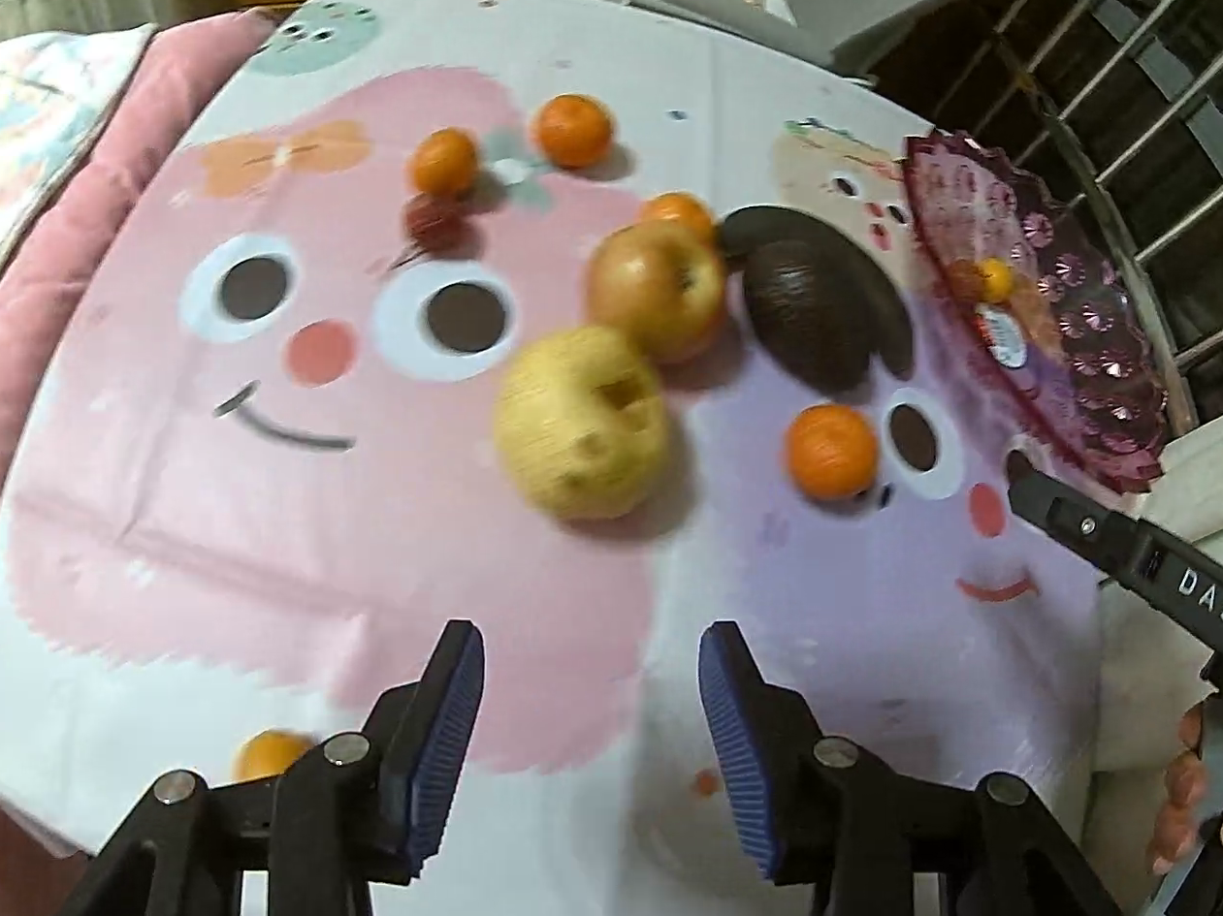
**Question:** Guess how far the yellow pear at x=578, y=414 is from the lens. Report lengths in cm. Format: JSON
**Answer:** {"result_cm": 20}

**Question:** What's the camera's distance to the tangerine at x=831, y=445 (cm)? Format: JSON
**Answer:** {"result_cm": 24}

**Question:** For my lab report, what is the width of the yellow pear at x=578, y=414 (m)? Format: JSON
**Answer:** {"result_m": 0.06}

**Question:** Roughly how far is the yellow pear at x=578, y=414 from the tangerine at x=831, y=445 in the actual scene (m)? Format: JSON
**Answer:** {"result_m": 0.12}

